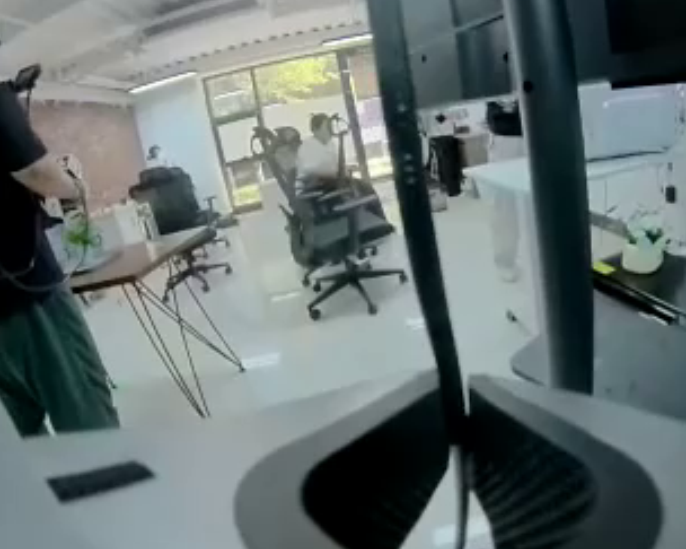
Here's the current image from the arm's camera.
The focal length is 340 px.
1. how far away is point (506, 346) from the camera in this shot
4.5 feet
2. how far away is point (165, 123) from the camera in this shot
15.2 feet
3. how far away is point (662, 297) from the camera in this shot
2.0 feet
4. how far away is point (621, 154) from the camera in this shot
2.6 feet
